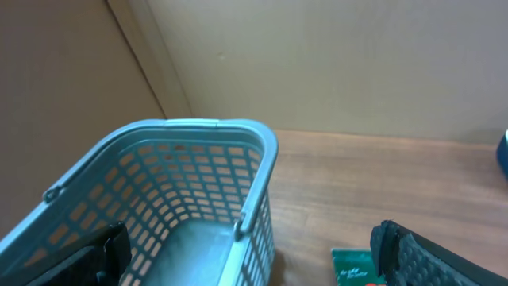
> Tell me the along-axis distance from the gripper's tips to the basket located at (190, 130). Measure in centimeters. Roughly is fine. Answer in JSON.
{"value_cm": 29}
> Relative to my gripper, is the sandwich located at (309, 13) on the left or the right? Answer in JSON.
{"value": null}
